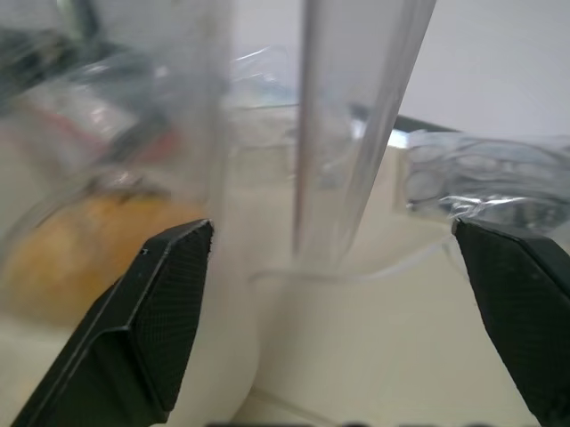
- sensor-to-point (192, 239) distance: 8.8 cm
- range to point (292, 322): 28.9 cm
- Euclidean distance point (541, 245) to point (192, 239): 7.8 cm
